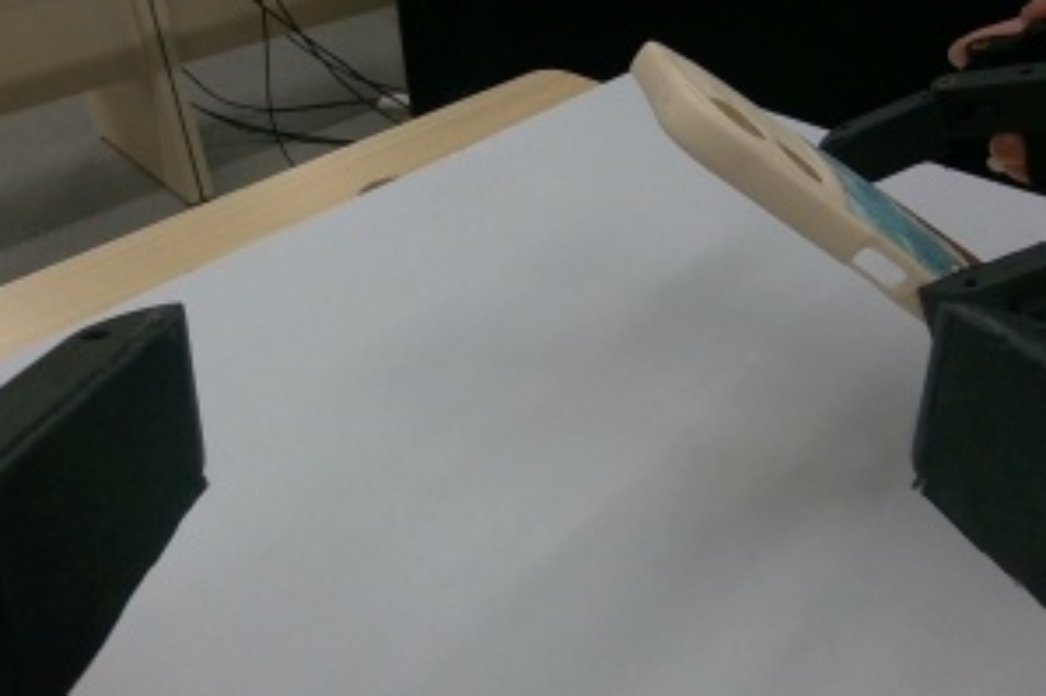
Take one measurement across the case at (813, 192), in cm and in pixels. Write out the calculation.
Physical span ≈ 10.0 cm
Opposite edges: (633, 65), (933, 277)
Span in pixels = √((933 − 633)² + (277 − 65)²) = 367 px
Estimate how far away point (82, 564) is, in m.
0.07
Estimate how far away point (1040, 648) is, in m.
0.24
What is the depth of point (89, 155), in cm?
203.1
